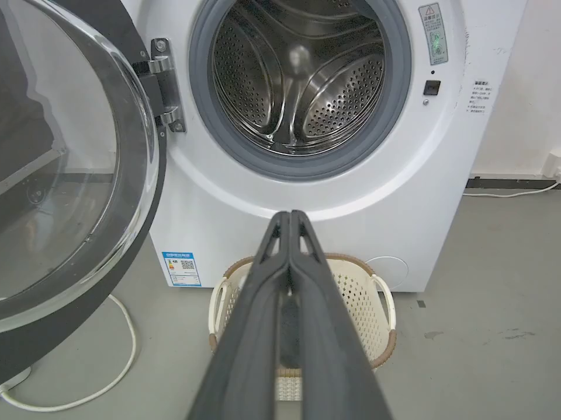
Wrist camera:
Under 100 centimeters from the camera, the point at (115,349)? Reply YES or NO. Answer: YES
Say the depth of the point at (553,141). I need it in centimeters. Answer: 94.6 centimeters
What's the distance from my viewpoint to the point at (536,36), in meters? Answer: 0.770 meters
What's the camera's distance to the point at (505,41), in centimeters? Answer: 35.8 centimeters
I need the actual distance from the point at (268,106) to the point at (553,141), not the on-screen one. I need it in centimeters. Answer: 103.9 centimeters
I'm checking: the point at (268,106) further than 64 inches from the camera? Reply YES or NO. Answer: NO
